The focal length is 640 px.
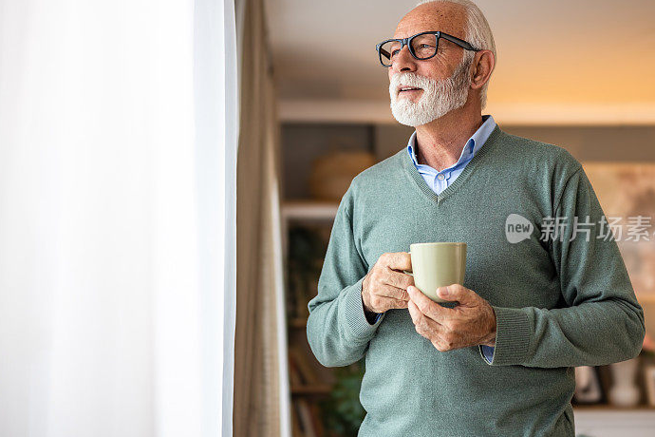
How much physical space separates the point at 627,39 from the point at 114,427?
3.45m

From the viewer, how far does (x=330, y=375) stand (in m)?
4.46

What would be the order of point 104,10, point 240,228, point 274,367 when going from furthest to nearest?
point 274,367 > point 240,228 > point 104,10

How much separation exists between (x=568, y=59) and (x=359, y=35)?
4.28 feet

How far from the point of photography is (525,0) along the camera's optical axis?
298 centimetres

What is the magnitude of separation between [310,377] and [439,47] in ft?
10.9

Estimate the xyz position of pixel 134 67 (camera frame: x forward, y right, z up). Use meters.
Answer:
(0.96, -0.29, 0.23)

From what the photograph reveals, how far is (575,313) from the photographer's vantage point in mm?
1048

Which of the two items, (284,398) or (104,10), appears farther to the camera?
(284,398)

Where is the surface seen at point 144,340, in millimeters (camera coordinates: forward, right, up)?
(952, -273, -182)

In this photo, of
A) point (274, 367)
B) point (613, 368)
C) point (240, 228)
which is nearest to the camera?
point (240, 228)

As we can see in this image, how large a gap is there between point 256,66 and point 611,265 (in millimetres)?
1635

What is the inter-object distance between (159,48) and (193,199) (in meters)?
0.26

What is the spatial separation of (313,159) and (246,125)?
271 centimetres

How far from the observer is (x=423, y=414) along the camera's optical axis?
1.10m

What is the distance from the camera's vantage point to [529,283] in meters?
1.15

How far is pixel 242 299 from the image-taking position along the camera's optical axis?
1.86 m

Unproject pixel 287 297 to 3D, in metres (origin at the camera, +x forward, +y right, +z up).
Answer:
(4.24, -0.27, -0.53)

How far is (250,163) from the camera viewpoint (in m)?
2.09

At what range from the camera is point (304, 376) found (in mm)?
4229

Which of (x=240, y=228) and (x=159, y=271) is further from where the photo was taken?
(x=240, y=228)

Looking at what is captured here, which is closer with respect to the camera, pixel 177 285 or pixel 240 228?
pixel 177 285

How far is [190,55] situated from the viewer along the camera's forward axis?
1137 mm
